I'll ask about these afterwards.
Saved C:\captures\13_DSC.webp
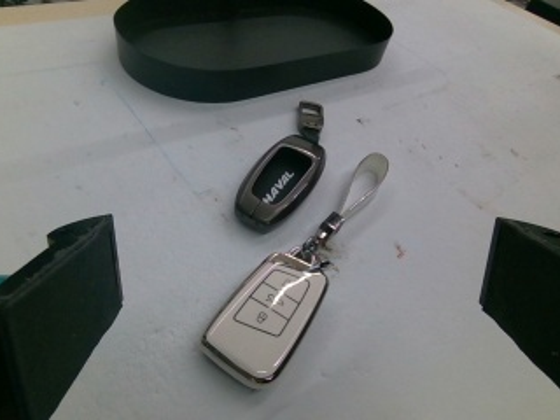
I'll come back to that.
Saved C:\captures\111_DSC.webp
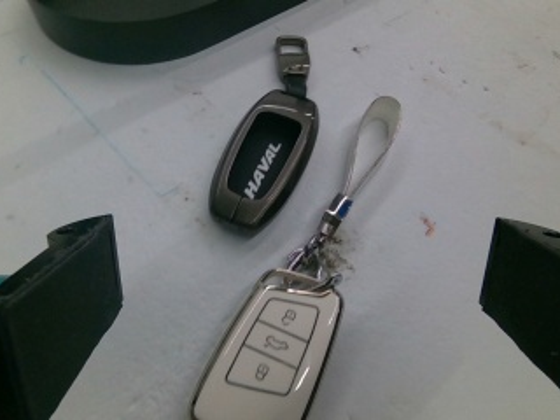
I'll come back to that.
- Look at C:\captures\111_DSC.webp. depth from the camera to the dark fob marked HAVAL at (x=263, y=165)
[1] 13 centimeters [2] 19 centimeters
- 2
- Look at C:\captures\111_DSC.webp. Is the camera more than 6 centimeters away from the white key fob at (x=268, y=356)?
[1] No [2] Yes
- 2
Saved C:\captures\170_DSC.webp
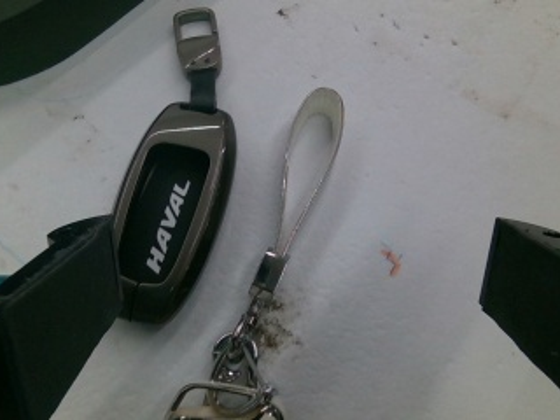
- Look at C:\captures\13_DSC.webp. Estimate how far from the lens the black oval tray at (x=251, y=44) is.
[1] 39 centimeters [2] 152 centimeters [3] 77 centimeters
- 1
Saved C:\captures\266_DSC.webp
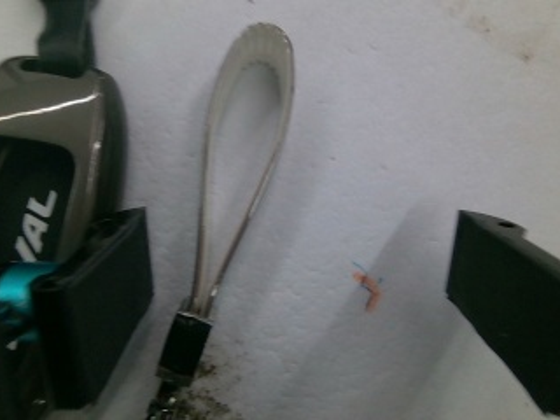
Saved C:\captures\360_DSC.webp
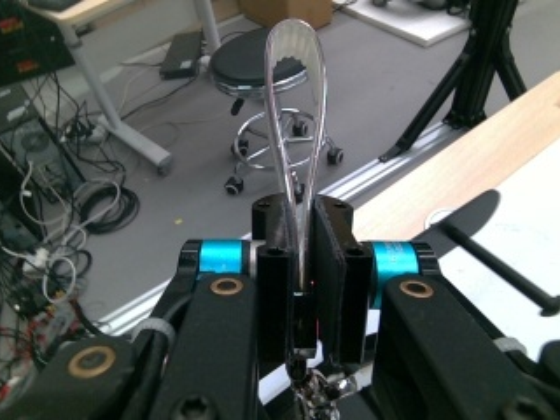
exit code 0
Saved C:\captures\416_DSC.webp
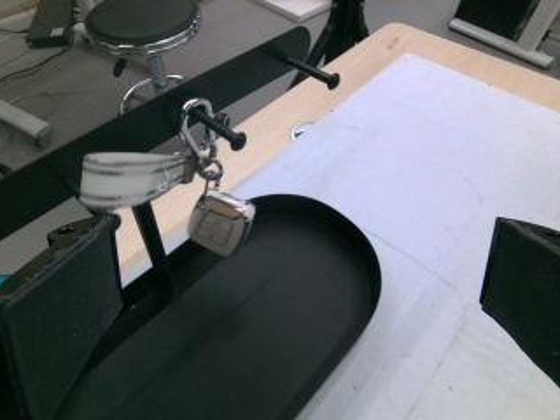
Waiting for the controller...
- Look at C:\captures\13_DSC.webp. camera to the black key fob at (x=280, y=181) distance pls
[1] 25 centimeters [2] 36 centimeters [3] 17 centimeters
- 1
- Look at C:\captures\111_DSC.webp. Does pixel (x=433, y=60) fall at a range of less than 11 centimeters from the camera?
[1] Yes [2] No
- 2
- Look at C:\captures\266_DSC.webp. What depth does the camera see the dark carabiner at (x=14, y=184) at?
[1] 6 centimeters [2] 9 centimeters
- 2
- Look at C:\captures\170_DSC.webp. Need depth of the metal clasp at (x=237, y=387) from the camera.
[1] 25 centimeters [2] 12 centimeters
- 2
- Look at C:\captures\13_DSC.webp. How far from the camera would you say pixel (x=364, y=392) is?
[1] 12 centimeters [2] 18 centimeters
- 2
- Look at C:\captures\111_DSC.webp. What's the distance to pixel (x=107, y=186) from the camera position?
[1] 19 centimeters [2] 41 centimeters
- 1
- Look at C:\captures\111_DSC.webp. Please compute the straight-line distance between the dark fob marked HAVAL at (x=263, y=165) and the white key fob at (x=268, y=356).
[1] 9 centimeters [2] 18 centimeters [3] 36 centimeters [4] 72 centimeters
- 1
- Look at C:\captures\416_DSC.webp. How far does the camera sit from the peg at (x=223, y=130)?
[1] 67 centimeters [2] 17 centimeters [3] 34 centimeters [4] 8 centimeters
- 2
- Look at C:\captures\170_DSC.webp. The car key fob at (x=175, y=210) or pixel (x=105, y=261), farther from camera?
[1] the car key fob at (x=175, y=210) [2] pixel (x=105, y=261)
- 1
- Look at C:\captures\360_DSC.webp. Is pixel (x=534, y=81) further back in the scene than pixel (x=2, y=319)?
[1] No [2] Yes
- 2
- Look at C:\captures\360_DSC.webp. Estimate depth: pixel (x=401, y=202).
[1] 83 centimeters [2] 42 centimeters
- 2
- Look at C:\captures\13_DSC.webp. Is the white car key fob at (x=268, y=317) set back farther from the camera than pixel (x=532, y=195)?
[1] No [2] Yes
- 1
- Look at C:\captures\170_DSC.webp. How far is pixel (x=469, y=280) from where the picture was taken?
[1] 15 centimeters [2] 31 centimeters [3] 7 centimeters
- 1
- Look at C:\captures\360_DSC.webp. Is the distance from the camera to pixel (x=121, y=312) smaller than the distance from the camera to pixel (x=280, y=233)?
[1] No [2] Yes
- 1
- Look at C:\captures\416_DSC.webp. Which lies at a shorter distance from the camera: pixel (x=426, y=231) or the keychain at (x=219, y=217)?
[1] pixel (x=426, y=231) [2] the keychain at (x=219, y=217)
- 2
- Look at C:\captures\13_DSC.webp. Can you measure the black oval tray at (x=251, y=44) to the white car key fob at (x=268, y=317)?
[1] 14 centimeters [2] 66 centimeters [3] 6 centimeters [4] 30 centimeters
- 4
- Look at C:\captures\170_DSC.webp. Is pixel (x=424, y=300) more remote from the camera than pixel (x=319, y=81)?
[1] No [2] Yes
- 1
